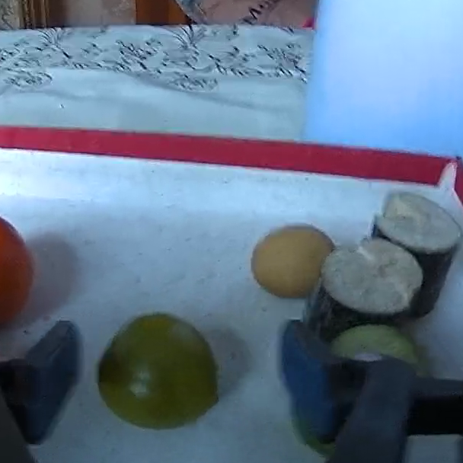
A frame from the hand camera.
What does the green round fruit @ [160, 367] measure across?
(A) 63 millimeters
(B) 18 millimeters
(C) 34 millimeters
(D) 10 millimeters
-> (C) 34 millimeters
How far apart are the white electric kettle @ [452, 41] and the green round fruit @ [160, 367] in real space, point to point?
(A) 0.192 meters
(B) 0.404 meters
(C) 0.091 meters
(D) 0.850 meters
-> (A) 0.192 meters
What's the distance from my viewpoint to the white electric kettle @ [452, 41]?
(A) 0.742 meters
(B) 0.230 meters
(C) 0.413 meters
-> (B) 0.230 meters
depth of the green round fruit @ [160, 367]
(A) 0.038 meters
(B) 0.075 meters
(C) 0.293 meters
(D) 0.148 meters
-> (D) 0.148 meters
